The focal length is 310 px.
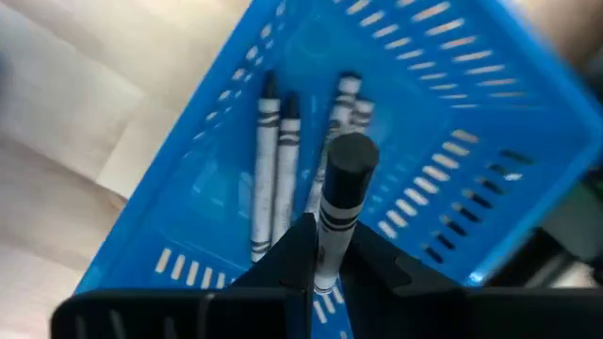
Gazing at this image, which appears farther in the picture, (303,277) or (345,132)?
(345,132)

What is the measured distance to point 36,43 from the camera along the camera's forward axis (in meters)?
0.108

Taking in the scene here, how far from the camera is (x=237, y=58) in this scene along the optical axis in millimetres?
75

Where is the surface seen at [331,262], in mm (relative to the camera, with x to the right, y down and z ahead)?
(9, 26, 86)

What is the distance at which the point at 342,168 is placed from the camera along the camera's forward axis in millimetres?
57

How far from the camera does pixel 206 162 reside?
0.133 metres

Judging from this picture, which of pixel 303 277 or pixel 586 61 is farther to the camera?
pixel 586 61

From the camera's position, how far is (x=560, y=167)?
0.105 meters

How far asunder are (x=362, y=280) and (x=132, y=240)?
65 millimetres

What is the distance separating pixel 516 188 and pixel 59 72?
0.582 feet

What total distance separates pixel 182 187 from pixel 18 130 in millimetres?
64

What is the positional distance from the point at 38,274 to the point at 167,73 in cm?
11.1

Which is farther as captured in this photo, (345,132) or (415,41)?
(345,132)

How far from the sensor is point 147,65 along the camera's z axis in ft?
0.383

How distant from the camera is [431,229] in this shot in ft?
0.445

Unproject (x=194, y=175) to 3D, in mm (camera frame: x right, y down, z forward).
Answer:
(-46, 2, 133)

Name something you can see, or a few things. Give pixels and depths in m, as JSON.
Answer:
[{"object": "silvery-grey crayon", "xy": [341, 184], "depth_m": 0.060}]

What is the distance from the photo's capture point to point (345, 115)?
0.428 ft
